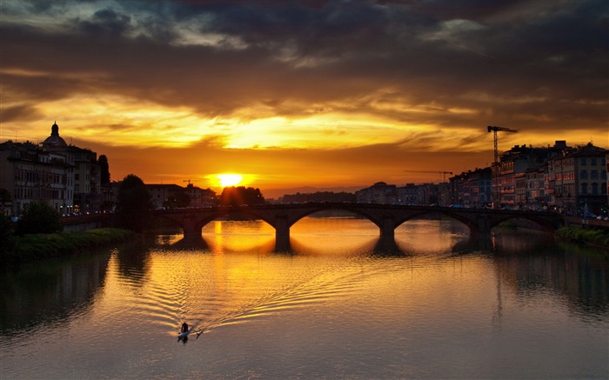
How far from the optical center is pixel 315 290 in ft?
176

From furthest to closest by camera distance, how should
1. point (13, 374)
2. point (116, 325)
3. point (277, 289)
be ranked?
point (277, 289), point (116, 325), point (13, 374)

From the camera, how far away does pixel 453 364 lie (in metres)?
32.6

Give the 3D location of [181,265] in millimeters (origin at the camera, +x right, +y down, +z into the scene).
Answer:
(-14309, 8798, 71500)

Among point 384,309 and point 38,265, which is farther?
point 38,265

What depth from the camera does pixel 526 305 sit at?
4753 cm

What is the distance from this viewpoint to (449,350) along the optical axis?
34906mm

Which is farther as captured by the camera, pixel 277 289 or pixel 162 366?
pixel 277 289

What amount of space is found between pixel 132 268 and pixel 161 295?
18659 millimetres

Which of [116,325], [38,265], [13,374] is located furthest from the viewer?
[38,265]

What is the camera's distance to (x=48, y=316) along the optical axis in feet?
142

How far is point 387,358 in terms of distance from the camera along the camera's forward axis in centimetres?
3350

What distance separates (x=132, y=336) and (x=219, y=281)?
21.4 meters

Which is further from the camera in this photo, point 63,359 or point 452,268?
point 452,268

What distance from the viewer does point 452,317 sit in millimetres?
43062

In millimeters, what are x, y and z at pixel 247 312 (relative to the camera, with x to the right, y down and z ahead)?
(-4088, 8800, 44125)

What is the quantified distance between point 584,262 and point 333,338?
149 ft

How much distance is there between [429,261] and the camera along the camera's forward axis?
7662 cm

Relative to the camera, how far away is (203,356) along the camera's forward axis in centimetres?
3372

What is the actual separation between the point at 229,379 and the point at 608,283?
132ft

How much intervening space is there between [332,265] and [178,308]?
28.7m

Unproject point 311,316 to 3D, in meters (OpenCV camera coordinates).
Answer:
(0.46, 8.89, 43.03)

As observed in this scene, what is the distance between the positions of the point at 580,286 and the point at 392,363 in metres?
30.3
